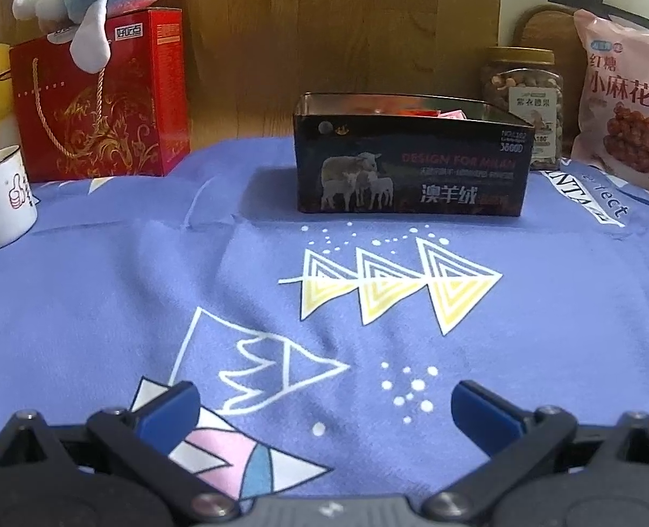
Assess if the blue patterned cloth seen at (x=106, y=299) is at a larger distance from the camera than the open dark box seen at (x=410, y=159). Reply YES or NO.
NO
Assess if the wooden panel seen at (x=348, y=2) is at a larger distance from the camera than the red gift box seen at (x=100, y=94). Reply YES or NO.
YES
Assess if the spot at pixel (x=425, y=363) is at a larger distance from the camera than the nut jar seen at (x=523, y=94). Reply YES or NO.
NO
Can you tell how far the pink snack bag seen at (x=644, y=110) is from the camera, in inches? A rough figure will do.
Looking through the camera, the pink snack bag seen at (x=644, y=110) is about 14 inches away.
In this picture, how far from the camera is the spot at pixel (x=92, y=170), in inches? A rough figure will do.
Measured from the camera, the spot at pixel (x=92, y=170) is 16 inches away.
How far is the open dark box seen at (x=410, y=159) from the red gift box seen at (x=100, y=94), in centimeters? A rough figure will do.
Taking depth into account, the open dark box seen at (x=410, y=159) and the red gift box seen at (x=100, y=94) are 33 centimeters apart.
